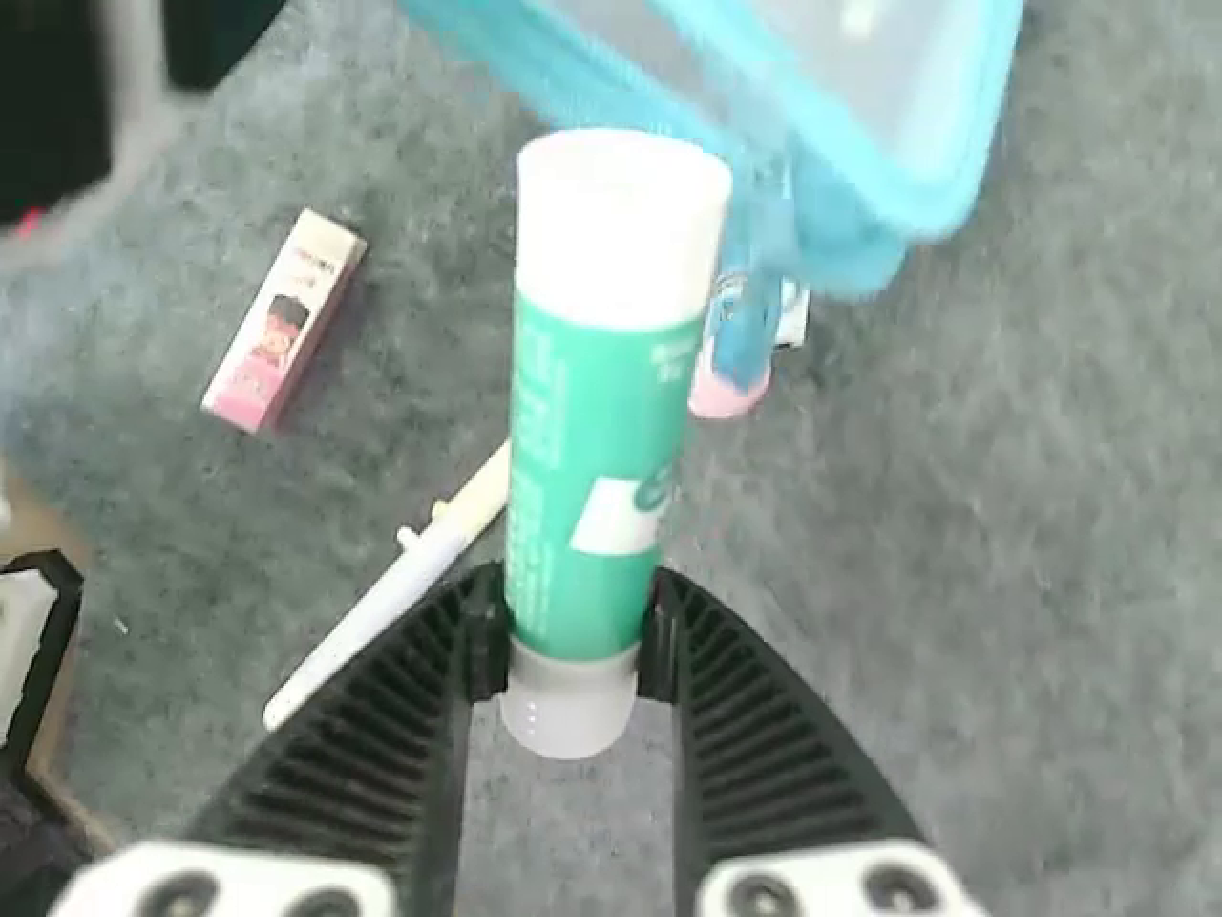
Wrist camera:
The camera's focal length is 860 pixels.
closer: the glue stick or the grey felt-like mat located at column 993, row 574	the glue stick
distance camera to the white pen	9.4 inches
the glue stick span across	0.8 inches
